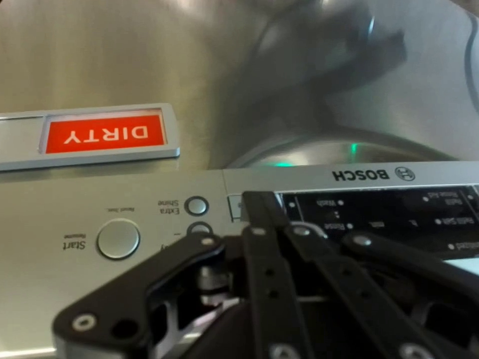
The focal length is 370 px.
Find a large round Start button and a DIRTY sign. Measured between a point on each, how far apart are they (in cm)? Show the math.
Large round Start button: at (119, 240), depth ≈ 17.9 cm
DIRTY sign: at (105, 133), depth ≈ 23.7 cm
Gap across the image ≈ 6.3 cm
Depth gap = 23.7 - 17.9 = 5.8 cm
Total distance = √(gap across the image² + depth gap²) = √(6.3² + 5.8²) = 8.6 cm
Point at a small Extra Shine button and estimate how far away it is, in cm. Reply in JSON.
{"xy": [197, 206], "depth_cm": 19.3}
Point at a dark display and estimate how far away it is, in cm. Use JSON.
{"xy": [392, 219], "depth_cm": 19.9}
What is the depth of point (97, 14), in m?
0.390
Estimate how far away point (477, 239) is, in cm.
19.6
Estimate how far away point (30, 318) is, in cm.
15.7
